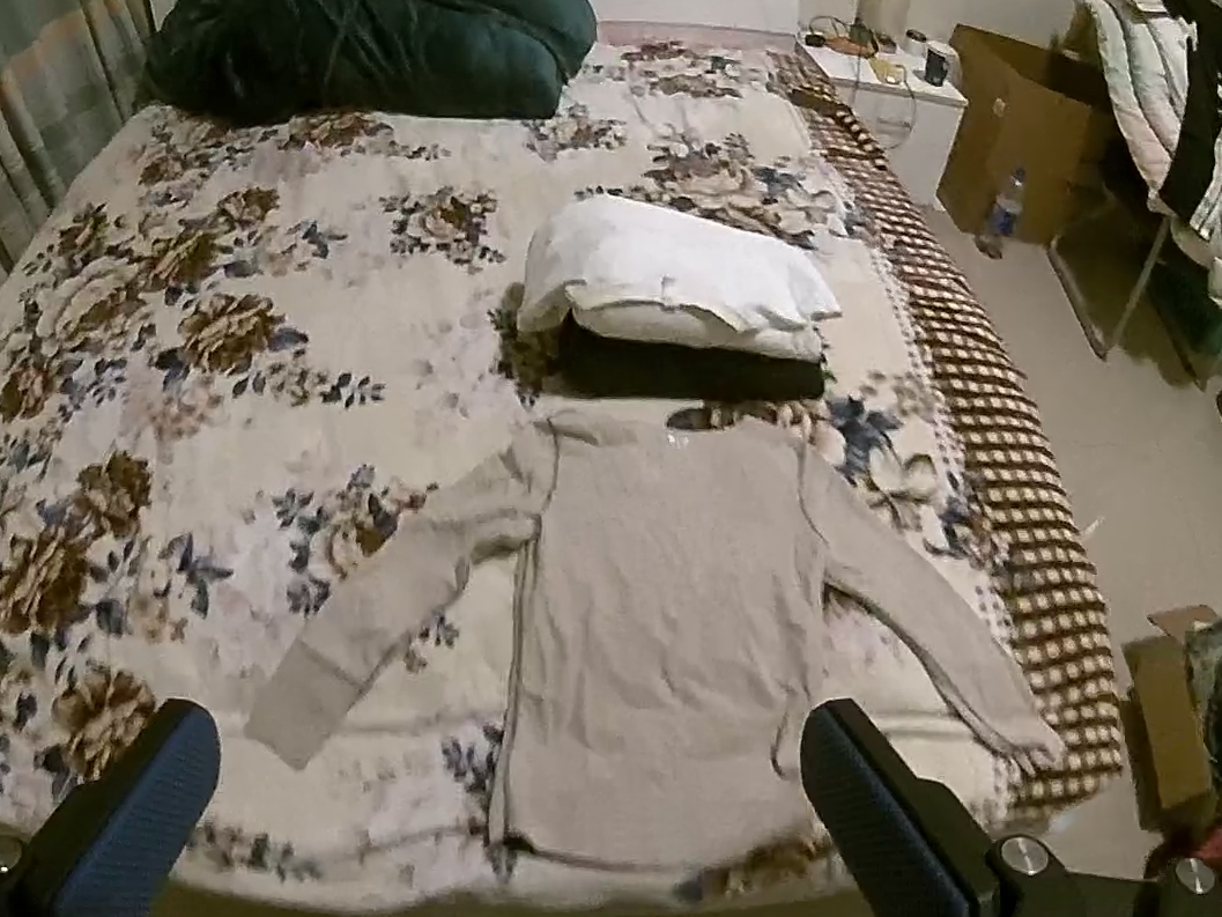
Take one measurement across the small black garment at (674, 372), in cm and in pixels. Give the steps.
True span ≈ 31.9 cm
Opposite edges: (558, 352), (813, 398)
Apparent span = √((813 − 558)² + (398 − 352)²) = 259 px
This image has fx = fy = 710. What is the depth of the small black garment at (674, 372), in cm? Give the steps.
Depth = focal length × true span / apparent span = 710 × 31.9 / 259 = 87.4 cm
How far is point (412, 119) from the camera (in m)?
1.25
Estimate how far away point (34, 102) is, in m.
1.19
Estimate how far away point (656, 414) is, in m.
0.82
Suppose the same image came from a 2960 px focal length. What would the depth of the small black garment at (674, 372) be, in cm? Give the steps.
Depth = focal length × true span / apparent span = 2960 × 31.9 / 259 = 364.6 cm
